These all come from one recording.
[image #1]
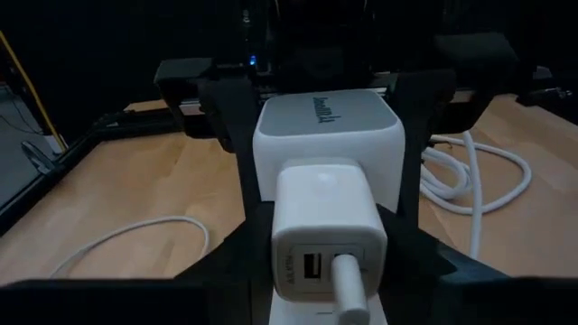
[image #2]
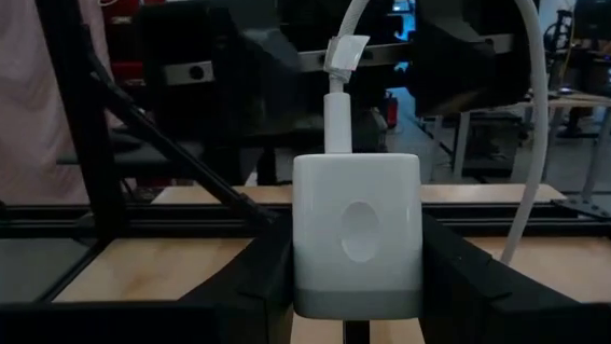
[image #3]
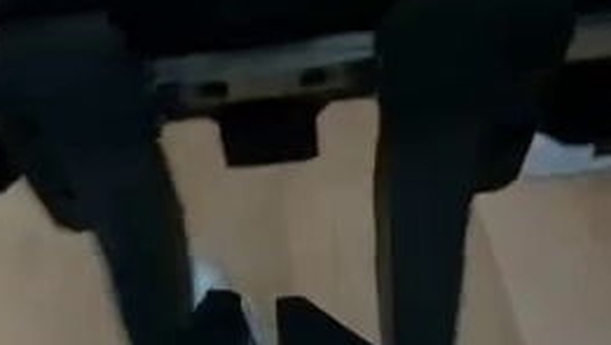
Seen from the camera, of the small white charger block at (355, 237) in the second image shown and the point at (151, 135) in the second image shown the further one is the point at (151, 135) in the second image shown.
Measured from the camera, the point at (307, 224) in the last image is 374 mm away.
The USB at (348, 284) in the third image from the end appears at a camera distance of 75 mm.
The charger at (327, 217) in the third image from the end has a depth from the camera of 83 mm.
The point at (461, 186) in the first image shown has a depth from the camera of 280 mm.
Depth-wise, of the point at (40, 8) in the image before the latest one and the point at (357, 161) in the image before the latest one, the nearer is the point at (357, 161) in the image before the latest one.
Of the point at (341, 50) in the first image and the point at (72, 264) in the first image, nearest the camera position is the point at (341, 50) in the first image.
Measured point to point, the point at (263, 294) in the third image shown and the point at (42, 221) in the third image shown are 139 mm apart.
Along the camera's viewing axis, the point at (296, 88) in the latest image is 171 mm out.
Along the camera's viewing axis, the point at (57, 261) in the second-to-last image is 475 mm out.
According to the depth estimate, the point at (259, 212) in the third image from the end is 95 mm from the camera.
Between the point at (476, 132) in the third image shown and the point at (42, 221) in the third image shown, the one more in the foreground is the point at (476, 132) in the third image shown.
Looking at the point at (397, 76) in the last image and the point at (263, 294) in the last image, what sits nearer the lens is the point at (397, 76) in the last image.
